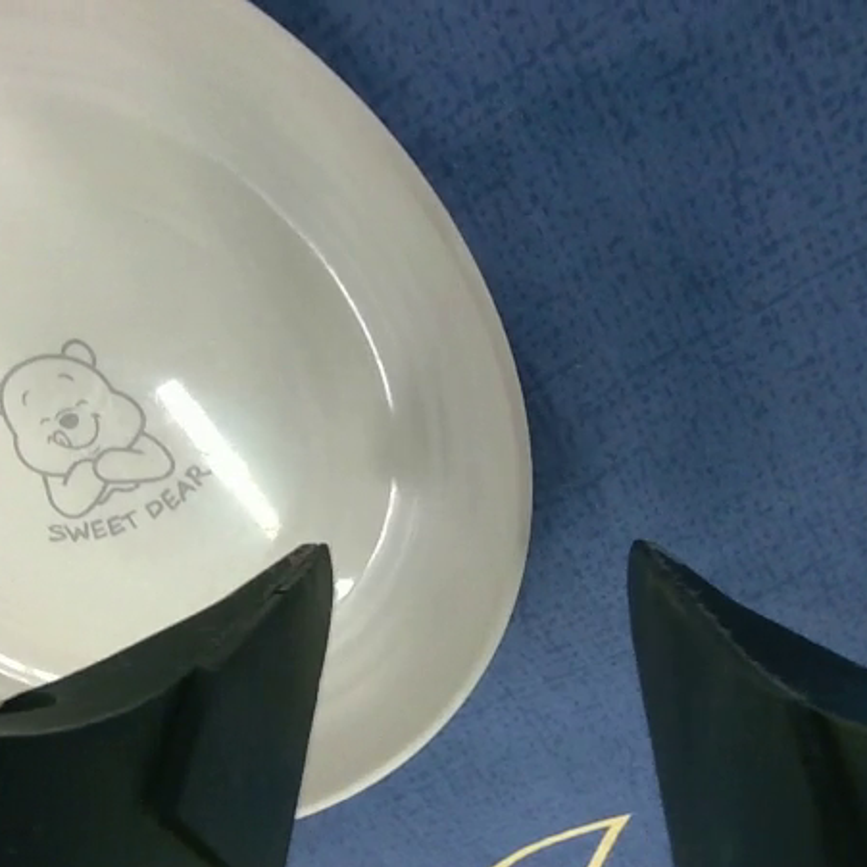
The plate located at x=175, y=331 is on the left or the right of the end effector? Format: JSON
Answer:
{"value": "left"}
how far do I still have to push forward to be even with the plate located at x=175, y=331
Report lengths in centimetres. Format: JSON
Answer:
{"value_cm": 3.7}
